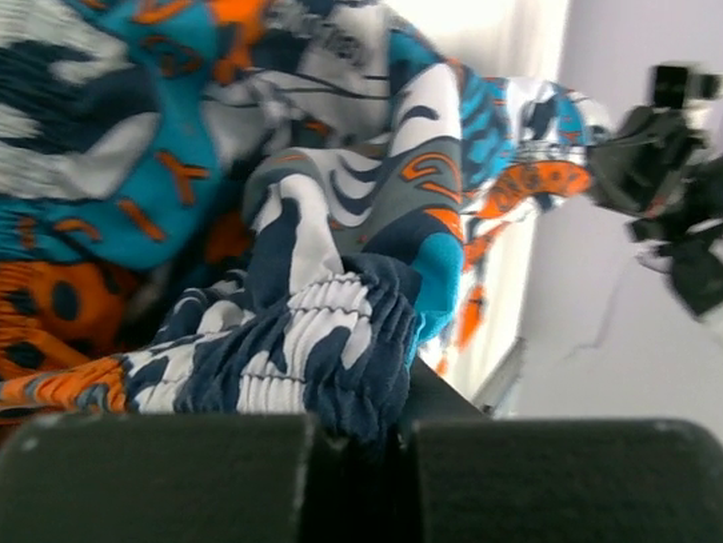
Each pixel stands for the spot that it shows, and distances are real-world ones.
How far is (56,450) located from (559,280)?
906mm

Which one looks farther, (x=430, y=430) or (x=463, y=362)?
(x=463, y=362)

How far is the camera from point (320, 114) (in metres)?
0.225

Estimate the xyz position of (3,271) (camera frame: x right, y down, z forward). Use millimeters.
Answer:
(-97, 0, 144)

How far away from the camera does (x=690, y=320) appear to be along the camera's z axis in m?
0.785

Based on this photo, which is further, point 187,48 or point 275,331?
point 187,48

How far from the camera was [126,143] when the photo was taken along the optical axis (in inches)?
6.23

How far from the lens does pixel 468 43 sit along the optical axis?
42.5 cm

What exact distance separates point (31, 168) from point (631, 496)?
0.160 meters

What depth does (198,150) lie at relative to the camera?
0.176 metres

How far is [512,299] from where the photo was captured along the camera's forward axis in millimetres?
787

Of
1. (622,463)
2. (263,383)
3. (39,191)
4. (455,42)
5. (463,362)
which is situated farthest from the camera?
(463,362)

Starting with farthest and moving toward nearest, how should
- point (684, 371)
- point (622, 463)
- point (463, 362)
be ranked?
point (684, 371)
point (463, 362)
point (622, 463)

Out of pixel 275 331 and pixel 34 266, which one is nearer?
pixel 275 331

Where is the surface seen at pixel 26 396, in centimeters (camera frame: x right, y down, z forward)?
(-8.2, 3.1, 13.1)

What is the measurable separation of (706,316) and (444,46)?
15.29 inches

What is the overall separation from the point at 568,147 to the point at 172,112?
13.54 inches

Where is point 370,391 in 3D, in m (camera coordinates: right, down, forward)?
(0.002, 0.020, 0.089)

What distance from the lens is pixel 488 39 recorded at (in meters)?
0.463

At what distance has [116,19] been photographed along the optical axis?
0.475 feet

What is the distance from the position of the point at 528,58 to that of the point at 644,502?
0.633 meters

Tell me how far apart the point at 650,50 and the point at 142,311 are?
0.792m

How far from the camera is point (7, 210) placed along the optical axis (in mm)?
142
